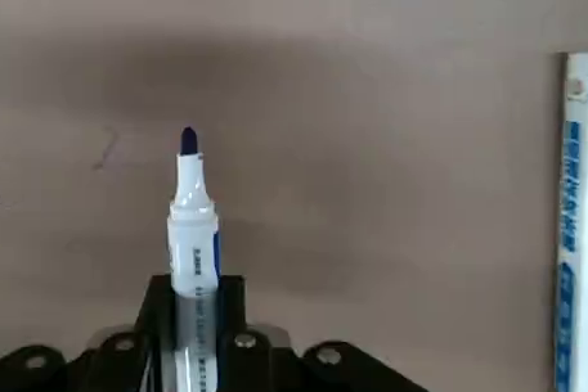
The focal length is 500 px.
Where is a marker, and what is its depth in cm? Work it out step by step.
Location: (193, 220)
Edge pixels: (171, 278), (217, 277)
Size in the image = √((217 − 171)² + (278 − 277)²) = 46 px
True size ≈ 1.3 cm
Distance from the camera = focal length × true size ÷ size in the image = 500 × 1.3 ÷ 46 = 14.1 cm
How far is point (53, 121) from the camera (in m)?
0.209
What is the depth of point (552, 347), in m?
0.197
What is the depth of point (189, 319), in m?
0.137
